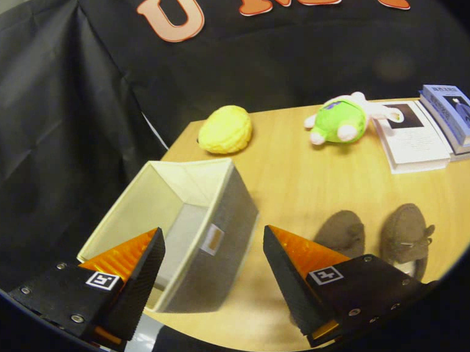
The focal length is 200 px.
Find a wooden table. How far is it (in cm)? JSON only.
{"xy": [303, 176], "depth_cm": 39.7}
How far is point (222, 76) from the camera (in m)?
0.748
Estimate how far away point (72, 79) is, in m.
0.739
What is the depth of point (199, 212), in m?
0.417
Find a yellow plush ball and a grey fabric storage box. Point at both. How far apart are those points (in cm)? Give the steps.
Yellow plush ball: at (226, 130), depth: about 51.6 cm
Grey fabric storage box: at (217, 237), depth: about 22.1 cm
Difference in the image plane: about 17.8 cm
Depth difference = 51.6 - 22.1 = 29.5 cm
Total distance = sqrt(difference in the image plane^2 + depth difference^2) = sqrt(17.8^2 + 29.5^2) = 34.5 cm
